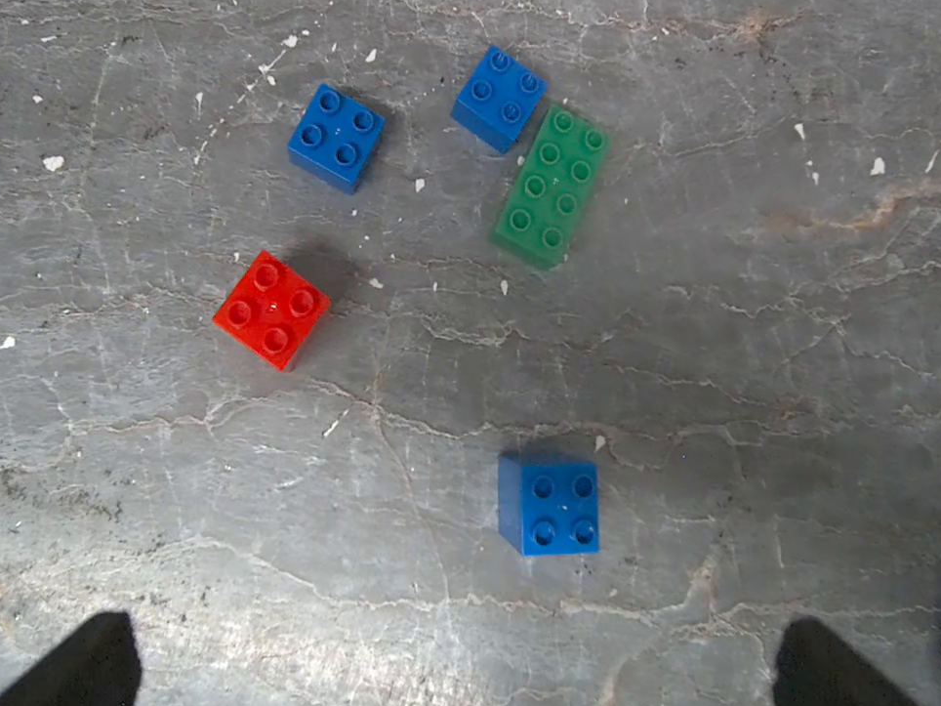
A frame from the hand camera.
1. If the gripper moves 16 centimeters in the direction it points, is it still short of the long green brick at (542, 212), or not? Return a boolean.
True
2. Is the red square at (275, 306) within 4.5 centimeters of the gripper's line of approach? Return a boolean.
False
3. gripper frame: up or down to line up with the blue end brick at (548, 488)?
Down.
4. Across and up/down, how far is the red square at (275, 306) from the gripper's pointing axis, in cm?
Left 7.4 centimeters, then down 3.4 centimeters.
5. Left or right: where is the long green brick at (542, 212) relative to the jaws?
Right.
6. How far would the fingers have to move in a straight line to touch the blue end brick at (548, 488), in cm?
16.6 centimeters.
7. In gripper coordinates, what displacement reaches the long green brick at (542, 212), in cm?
Right 3.2 centimeters, then down 2.1 centimeters, then forward 21.2 centimeters.
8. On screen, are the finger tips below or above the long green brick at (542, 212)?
Below.
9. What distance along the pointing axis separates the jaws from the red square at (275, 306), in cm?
15.5 centimeters.
